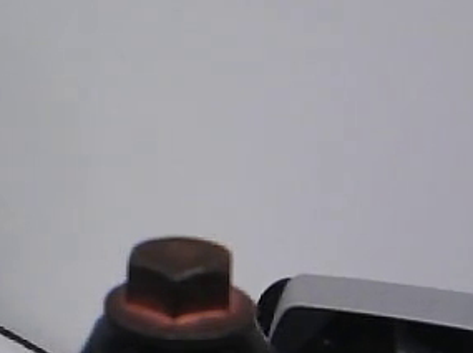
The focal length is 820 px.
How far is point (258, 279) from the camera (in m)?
0.772
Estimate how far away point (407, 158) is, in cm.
69.3
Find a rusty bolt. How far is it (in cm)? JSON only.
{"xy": [178, 272], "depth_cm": 10.5}
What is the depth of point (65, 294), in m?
0.890
